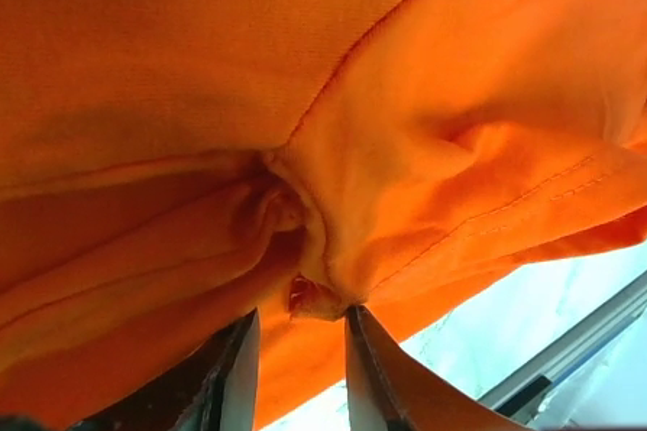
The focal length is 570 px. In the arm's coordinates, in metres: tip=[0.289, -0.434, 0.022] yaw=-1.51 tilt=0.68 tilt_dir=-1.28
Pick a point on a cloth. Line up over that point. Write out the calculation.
Cloth: at (129, 123)
Where the gripper would land: (293, 317)
Error right in the image: about -0.035 m
Error up in the image: about 0.074 m
Image right, in the arm's axes = (cos(yaw), sin(yaw)) = (cos(-1.51), sin(-1.51)) = (0.061, -0.998)
Image up, in the arm's axes = (-sin(yaw), cos(yaw)) = (0.998, 0.061)
Move = error right * image right + error up * image up = -0.035 * (0.061, -0.998) + 0.074 * (0.998, 0.061) = (0.072, 0.039) m
New position = tip + move = (0.289, -0.434) + (0.072, 0.039) = (0.361, -0.395) m
Distance to move = sqrt(0.072^2 + 0.039^2) = 0.082 m
Lined up before moving (within 0.02 m)? 0.082 >= 0.02, so no
